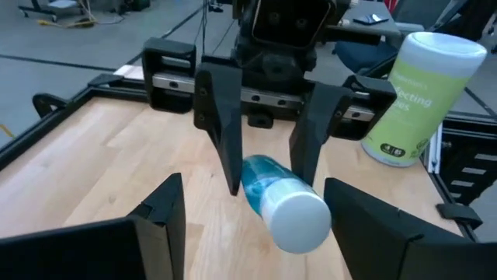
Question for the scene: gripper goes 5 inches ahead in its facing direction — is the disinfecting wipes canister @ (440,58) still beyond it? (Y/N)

Y

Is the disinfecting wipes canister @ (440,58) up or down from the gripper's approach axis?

up

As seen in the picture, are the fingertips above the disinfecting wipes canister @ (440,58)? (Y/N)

N

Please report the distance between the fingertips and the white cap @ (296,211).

around 0.9 inches

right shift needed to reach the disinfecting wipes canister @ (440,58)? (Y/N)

Y

